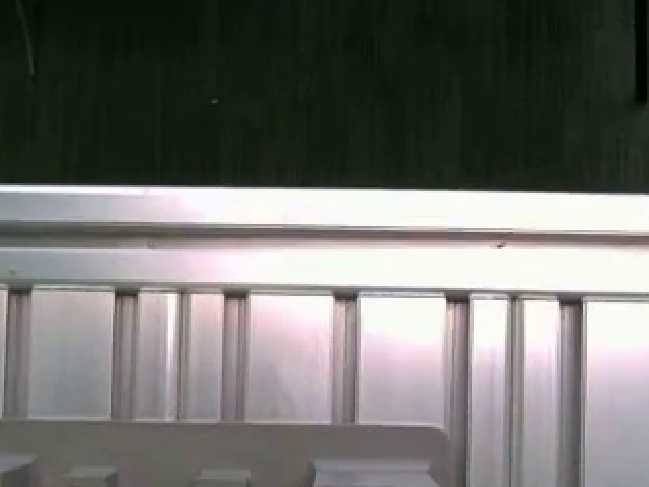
Estimate how far from the lens pixel 210,261 is. (in centimetres) Answer: 29.0 cm.
Estimate depth: pixel 17,169. (in centimetres) Answer: 110.2 cm.
How far is pixel 376,81 from where the picture was taken, in centimetres? Answer: 111.0 cm.
I want to know how far pixel 479,198 is from the camera. (in centimetres) Answer: 29.0 cm.
